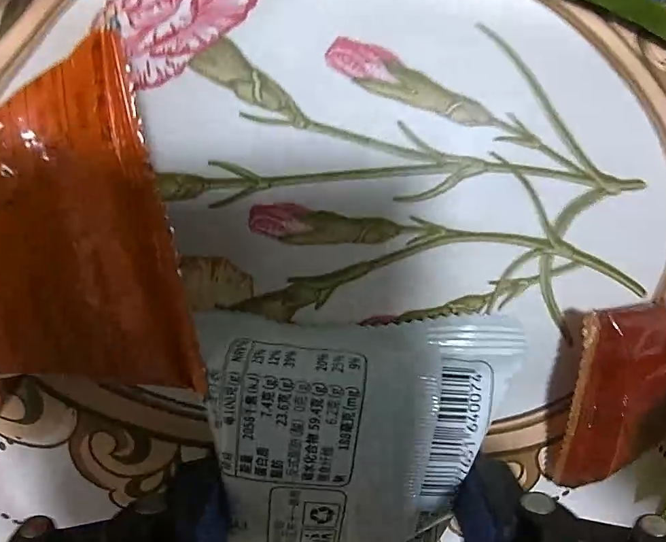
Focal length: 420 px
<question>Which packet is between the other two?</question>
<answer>The pale grey packet is between the orange packet and the red-brown one.</answer>
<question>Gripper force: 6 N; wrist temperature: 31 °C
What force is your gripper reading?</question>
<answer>My gripper force reads 6 N.</answer>
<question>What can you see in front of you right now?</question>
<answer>I see a pale packet with a barcode near my gripper, with an orange packet on the left and a red-brown one on the right, over a white surface decorated with pink flowers and green stems.</answer>
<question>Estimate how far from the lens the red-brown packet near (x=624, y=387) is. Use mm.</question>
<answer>98 millimetres.</answer>
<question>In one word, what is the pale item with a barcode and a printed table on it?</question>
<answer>Packet</answer>
